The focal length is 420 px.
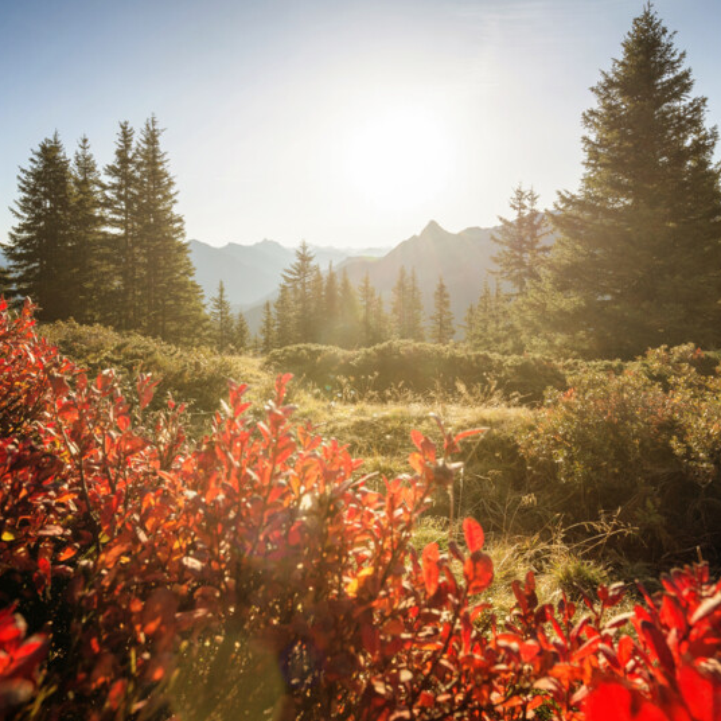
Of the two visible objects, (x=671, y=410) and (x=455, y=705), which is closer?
(x=455, y=705)

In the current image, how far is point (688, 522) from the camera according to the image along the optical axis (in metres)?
3.92

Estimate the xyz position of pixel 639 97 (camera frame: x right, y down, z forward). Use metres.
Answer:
(9.30, -8.75, 14.65)

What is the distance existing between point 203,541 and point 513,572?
9.70ft

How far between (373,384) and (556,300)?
24.7ft

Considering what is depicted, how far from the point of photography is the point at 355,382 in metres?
11.1

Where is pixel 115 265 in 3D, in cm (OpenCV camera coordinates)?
(-1338, -510, 2258)

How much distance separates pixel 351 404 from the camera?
897 cm

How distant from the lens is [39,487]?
131cm

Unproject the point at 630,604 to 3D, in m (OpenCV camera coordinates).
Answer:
(1.98, 1.80, 3.07)

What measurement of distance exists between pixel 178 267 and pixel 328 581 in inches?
975

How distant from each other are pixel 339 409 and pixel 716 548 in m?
5.49

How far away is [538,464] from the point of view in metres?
5.01

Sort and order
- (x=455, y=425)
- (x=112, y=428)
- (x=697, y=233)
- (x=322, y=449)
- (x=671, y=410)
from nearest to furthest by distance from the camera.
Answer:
(x=322, y=449)
(x=112, y=428)
(x=671, y=410)
(x=455, y=425)
(x=697, y=233)

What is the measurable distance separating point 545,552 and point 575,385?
3681 mm

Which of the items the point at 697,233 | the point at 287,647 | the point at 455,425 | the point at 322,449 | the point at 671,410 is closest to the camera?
the point at 287,647

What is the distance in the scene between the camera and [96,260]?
2198cm

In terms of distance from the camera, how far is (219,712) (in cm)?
103

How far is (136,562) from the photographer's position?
1133 mm

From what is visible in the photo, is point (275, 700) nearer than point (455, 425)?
Yes

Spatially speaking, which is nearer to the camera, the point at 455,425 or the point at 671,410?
the point at 671,410

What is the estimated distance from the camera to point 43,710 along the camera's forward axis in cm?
84

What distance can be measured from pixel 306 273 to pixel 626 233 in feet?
115
